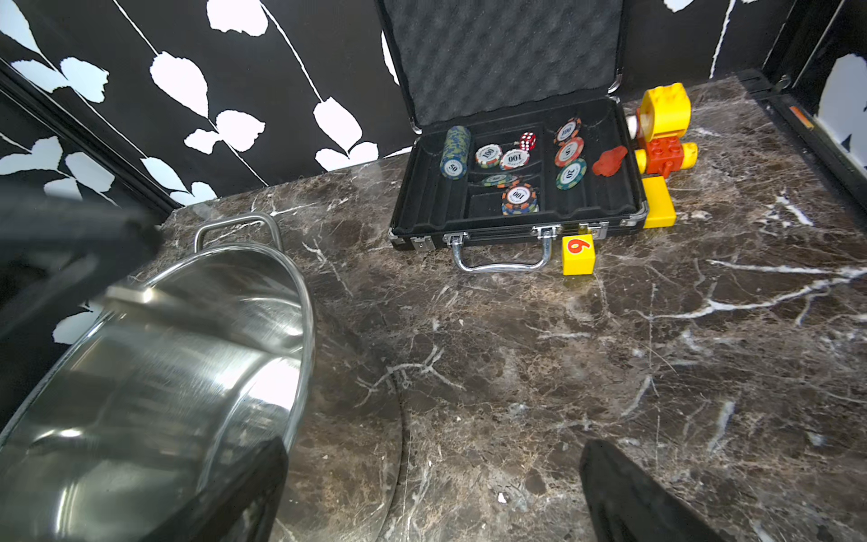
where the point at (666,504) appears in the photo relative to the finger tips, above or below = below
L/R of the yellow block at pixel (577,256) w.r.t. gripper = right
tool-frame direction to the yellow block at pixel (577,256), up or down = down
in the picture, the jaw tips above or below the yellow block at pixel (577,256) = below
